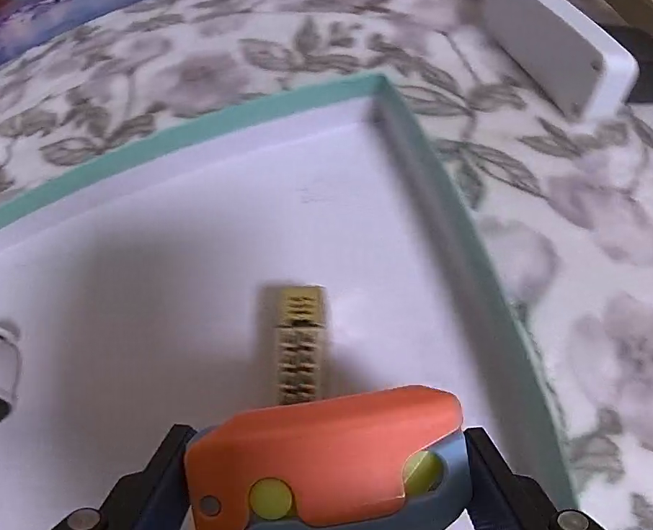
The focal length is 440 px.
far object the point at (419,500) vs the white box at (561,41)	The white box at (561,41).
the point at (117,228) camera depth	20.8 cm.
d(the point at (287,212), the white box at (561,41))	17.8 cm.
